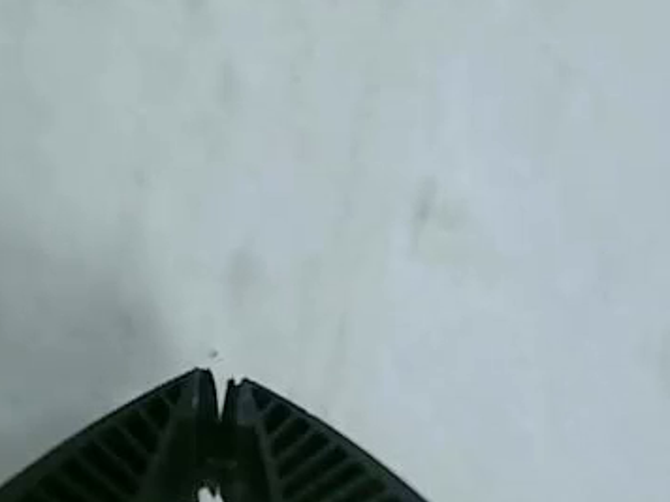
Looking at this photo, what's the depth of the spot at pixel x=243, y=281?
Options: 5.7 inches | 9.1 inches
5.7 inches

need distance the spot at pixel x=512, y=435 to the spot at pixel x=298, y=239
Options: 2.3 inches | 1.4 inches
2.3 inches

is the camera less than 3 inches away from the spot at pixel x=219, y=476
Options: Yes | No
No

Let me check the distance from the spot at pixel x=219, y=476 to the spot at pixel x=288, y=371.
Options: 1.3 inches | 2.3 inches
1.3 inches

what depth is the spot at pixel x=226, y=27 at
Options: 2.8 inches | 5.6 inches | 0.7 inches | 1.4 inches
5.6 inches

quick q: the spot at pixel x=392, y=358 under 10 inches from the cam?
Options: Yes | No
Yes

